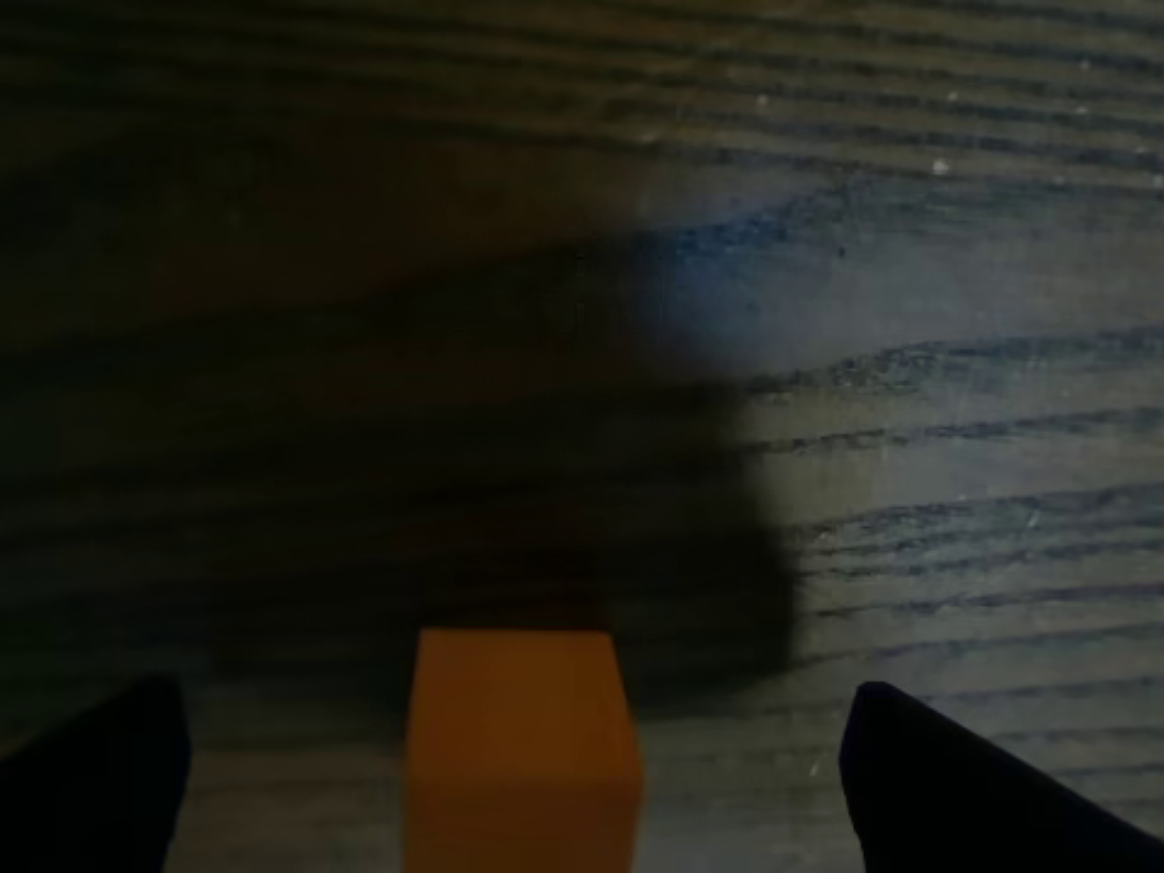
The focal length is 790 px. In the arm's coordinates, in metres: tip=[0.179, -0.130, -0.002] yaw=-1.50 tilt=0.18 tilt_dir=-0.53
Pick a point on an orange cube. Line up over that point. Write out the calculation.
Orange cube: at (520, 743)
Where the gripper would land: (506, 729)
Gap right in the picture ≈ 0.001 m
Gap up in the picture ≈ 0.005 m
Picture right, in the arm's axes = (cos(yaw), sin(yaw)) = (cos(-1.50), sin(-1.50)) = (0.071, -0.997)
Picture up, in the arm's axes = (-sin(yaw), cos(yaw)) = (0.997, 0.071)
Move = gap right × picture right + gap up × picture up = 0.001 × (0.071, -0.997) + 0.005 × (0.997, 0.071) = (0.005, -0.001) m
Target = tip + move = (0.179, -0.130) + (0.005, -0.001) = (0.184, -0.131) m
Distance to move = √(0.005² + (-0.001)²) = 0.005 m
Lined up before moving (within 0.02 m)? 0.005 < 0.02, so yes
